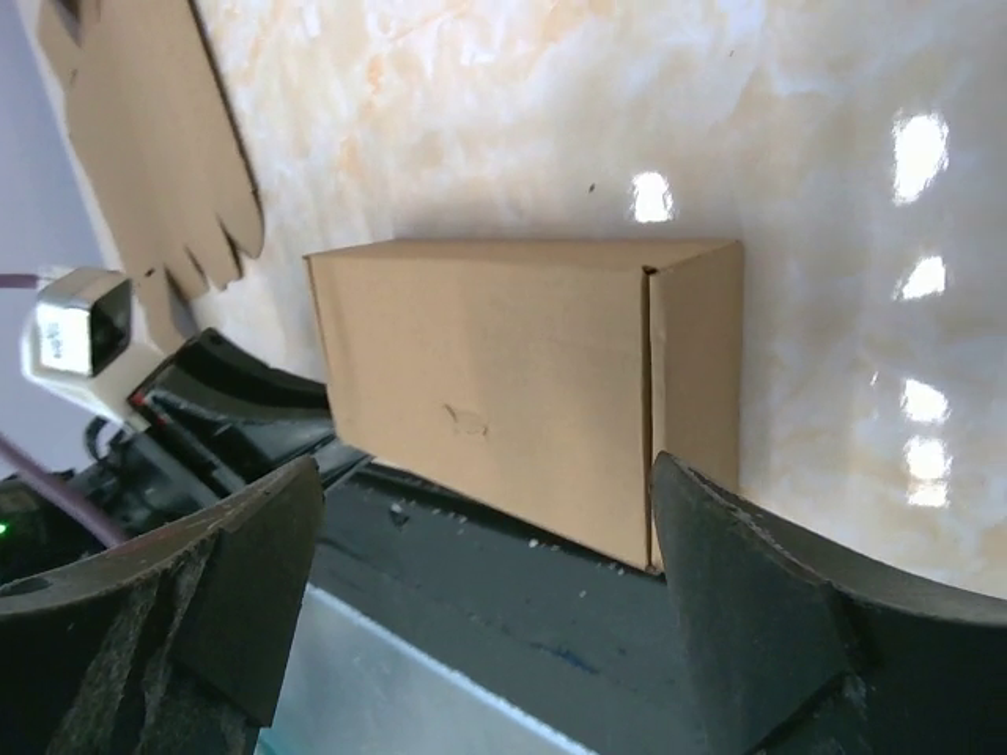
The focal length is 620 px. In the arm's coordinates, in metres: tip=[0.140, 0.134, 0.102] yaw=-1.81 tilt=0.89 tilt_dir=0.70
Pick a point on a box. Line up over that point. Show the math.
Box: pixel (526, 373)
Going straight down, the gripper lands at: (597, 410)
Error right in the image: about -0.029 m
Error up in the image: about 0.003 m
Image right, in the arm's axes = (cos(yaw), sin(yaw)) = (cos(-1.81), sin(-1.81)) = (-0.237, -0.972)
Image up, in the arm's axes = (-sin(yaw), cos(yaw)) = (0.972, -0.237)
Move = error right * image right + error up * image up = -0.029 * (-0.237, -0.972) + 0.003 * (0.972, -0.237) = (0.010, 0.027) m
New position = tip + move = (0.140, 0.134) + (0.010, 0.027) = (0.150, 0.161) m
Distance to move = sqrt(0.010^2 + 0.027^2) = 0.029 m
Lined up to begin with (within 0.02 m)? 0.029 >= 0.02, so no
